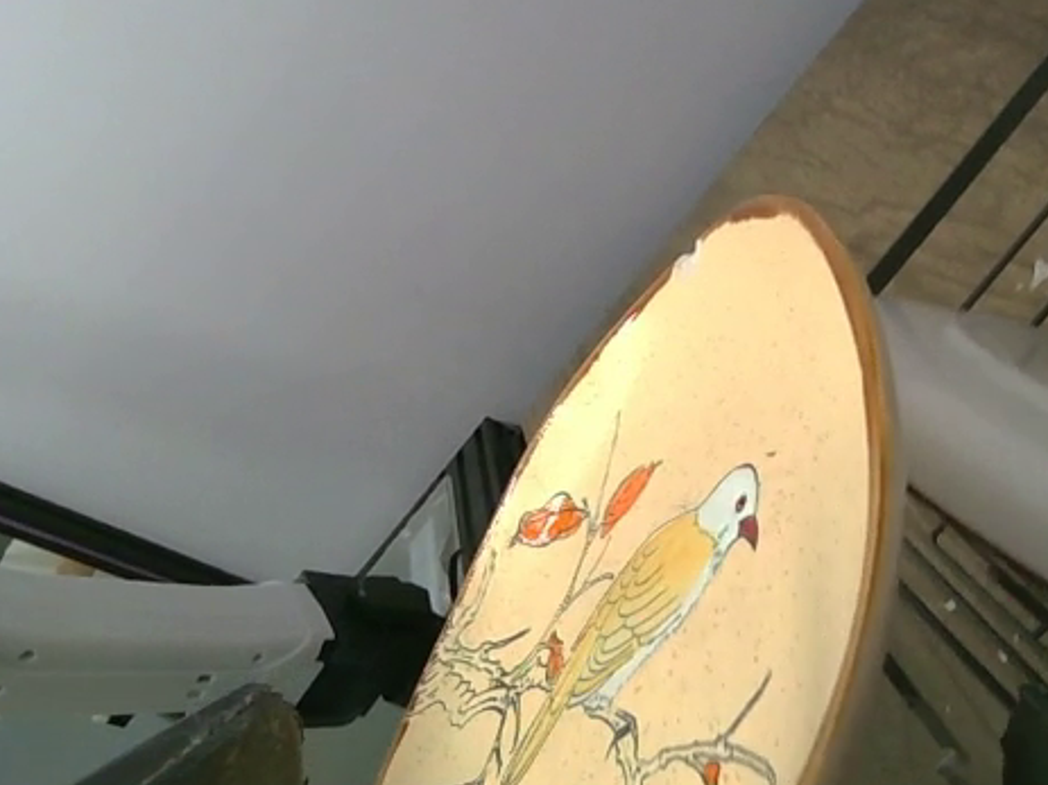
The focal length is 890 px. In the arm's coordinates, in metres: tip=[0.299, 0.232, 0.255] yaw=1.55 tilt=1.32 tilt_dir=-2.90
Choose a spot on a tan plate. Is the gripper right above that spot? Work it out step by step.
Tan plate: at (668, 625)
Where the gripper would land: (751, 781)
Gap right in the image ≈ -0.029 m
Gap up in the image ≈ 0.039 m
Image right, in the arm's axes = (cos(yaw), sin(yaw)) = (cos(1.55), sin(1.55)) = (0.021, 1.000)
Image up, in the arm's axes = (-sin(yaw), cos(yaw)) = (-1.000, 0.021)
Move = gap right * image right + gap up * image up = -0.029 * (0.021, 1.000) + 0.039 * (-1.000, 0.021) = (-0.040, -0.028) m
New position = tip + move = (0.299, 0.232) + (-0.040, -0.028) = (0.259, 0.204) m
Length of the move = sqrt((-0.040)^2 + (-0.028)^2) = 0.049 m
Lined up (within 0.02 m)? 0.049 >= 0.02, so no
